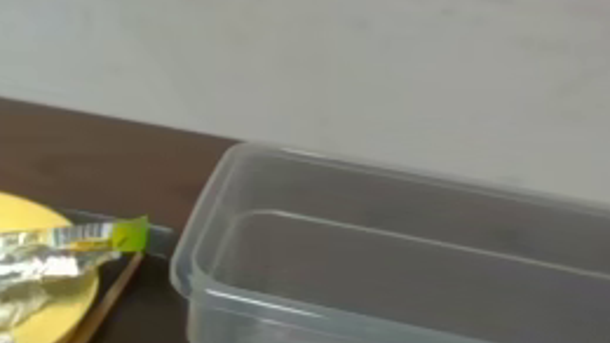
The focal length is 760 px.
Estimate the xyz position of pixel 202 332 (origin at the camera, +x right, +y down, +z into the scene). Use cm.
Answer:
(-3.5, 5.6, 25.8)

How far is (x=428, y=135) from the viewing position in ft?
2.001

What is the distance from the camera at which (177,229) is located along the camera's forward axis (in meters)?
0.483

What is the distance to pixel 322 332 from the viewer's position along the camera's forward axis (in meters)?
0.251

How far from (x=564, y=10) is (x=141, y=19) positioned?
308 millimetres

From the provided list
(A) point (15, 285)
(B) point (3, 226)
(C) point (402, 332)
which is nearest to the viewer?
(C) point (402, 332)

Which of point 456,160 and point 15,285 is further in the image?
point 456,160

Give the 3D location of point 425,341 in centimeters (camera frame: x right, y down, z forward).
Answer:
(3.9, 5.6, 25.2)

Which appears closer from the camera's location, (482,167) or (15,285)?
(15,285)

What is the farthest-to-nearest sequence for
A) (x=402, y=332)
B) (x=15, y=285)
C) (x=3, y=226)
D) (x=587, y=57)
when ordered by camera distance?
(x=587, y=57), (x=3, y=226), (x=15, y=285), (x=402, y=332)

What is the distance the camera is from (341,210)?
1.223 ft

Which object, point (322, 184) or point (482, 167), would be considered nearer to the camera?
point (322, 184)

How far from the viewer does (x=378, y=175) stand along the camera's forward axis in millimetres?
364

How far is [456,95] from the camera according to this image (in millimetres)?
596

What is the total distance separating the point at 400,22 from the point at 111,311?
1.024ft

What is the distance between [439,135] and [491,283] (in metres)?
0.236

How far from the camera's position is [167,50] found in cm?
60.5

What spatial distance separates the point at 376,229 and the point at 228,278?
81 mm

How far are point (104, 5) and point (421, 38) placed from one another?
0.244 meters

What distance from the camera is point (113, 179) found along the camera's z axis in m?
0.532

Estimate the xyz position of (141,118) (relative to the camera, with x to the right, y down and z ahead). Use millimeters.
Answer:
(-137, -44, 630)

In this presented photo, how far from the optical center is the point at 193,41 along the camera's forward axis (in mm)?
600

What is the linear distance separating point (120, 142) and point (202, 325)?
1.185 ft
